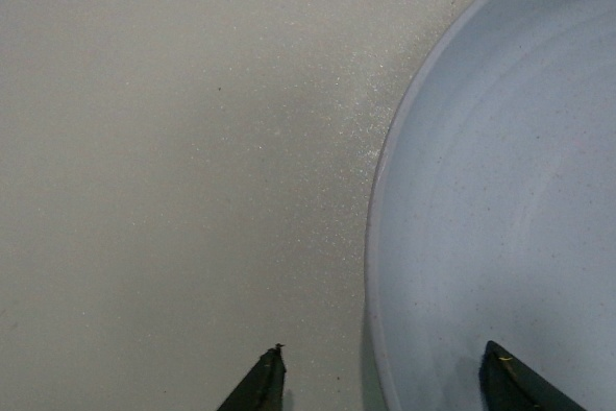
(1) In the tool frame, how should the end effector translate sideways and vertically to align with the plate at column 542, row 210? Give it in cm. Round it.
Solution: To line the gripper up with the plate at column 542, row 210 in its own frame, it should move 5 cm to the right and 2 cm up.
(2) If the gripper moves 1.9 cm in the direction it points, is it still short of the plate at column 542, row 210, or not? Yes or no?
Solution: Yes.
